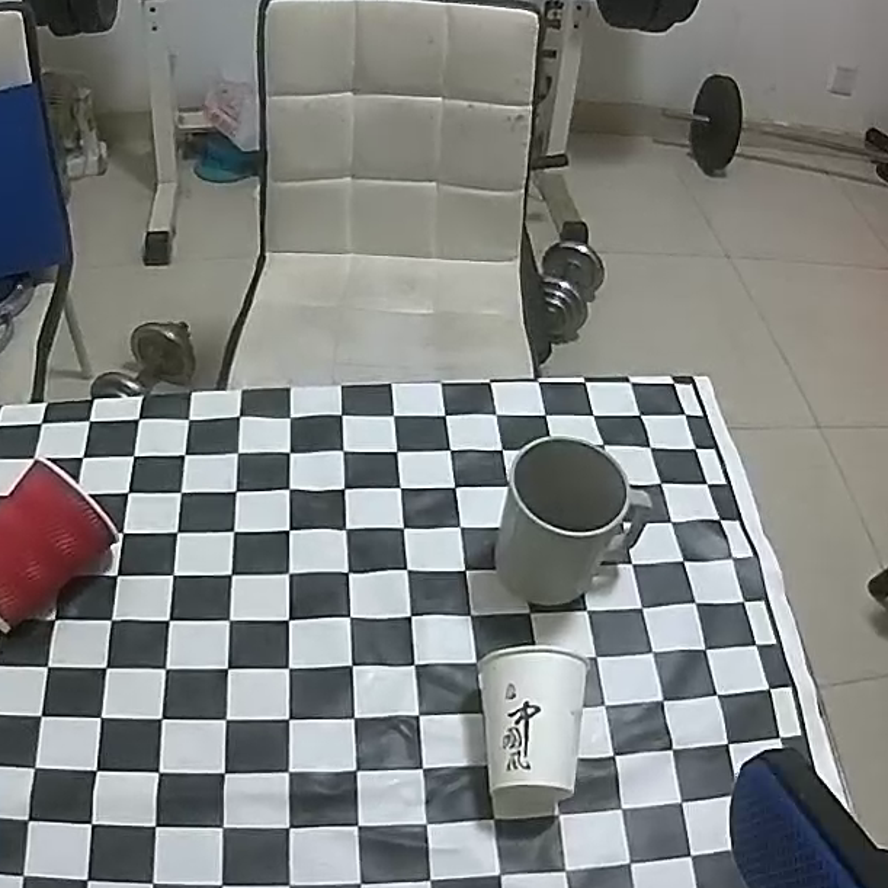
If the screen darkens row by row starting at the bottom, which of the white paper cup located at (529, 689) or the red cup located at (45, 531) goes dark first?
the white paper cup
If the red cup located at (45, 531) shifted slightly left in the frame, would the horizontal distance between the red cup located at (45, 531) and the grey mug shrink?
no
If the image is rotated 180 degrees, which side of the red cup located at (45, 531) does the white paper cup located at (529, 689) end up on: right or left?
left
